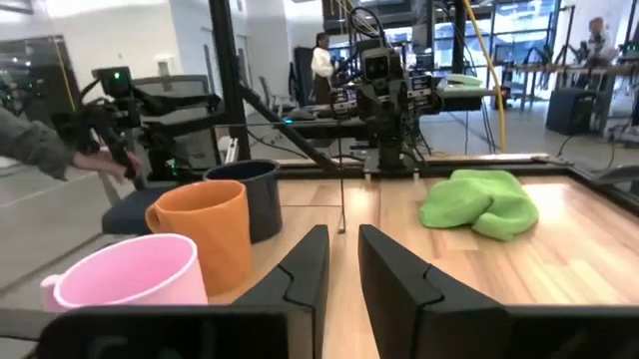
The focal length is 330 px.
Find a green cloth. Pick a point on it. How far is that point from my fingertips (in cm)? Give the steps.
Where the fingertips would meet: pixel (349, 237), depth ~ 10.9 cm
Green cloth: pixel (482, 199), depth ~ 48.7 cm
Ahead = object depth - fingertip depth = 48.7 - 10.9 = 37.8 cm
Right of the fingertips ~ 23.8 cm
Down from the fingertips ~ 0.9 cm
Straight-line distance = sqrt(ahead**2 + right**2 + down**2) = sqrt(37.8**2 + 23.8**2 + 0.9**2) = 44.7 cm
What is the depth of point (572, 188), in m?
0.611
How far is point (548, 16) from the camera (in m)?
4.482
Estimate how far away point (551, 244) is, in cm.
44.1
